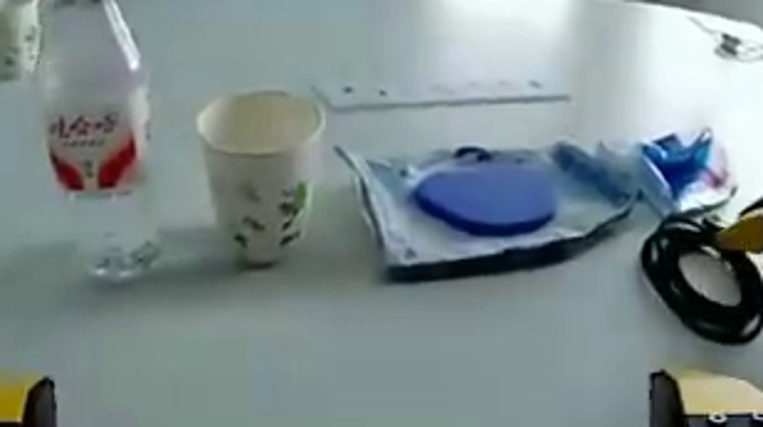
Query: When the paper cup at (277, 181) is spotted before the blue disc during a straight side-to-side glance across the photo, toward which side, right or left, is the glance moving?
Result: right
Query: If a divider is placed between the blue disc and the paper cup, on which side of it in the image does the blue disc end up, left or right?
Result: right
